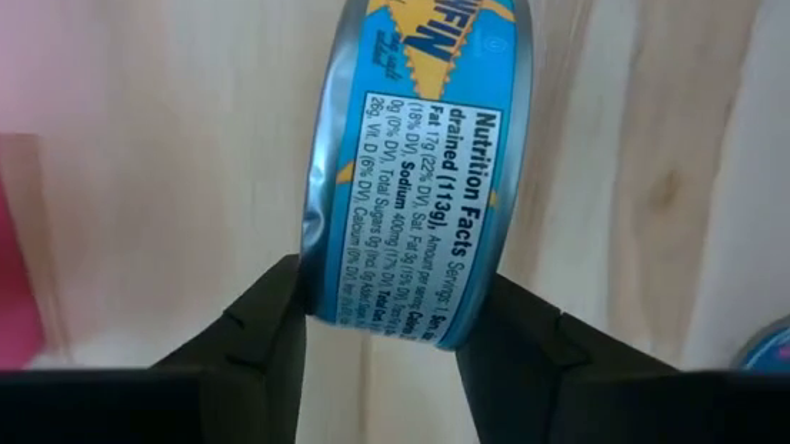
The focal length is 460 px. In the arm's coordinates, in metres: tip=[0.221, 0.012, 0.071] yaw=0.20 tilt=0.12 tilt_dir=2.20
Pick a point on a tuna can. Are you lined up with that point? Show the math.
Tuna can: at (415, 164)
Spot straight below the gripper: (382, 272)
Offset right in the image ≈ 0.004 m
Offset up in the image ≈ 0.031 m
Image right, in the arm's axes = (cos(yaw), sin(yaw)) = (cos(0.20), sin(0.20)) = (0.980, 0.199)
Image up, in the arm's axes = (-sin(yaw), cos(yaw)) = (-0.199, 0.980)
Move = offset right · image right + offset up · image up = 0.004 · (0.980, 0.199) + 0.031 · (-0.199, 0.980) = (-0.002, 0.031) m
New position = tip + move = (0.221, 0.012) + (-0.002, 0.031) = (0.219, 0.043) m
Distance to move = √((-0.002)² + 0.031²) = 0.031 m
Lined up (within 0.02 m)? 0.031 ≥ 0.02, so no
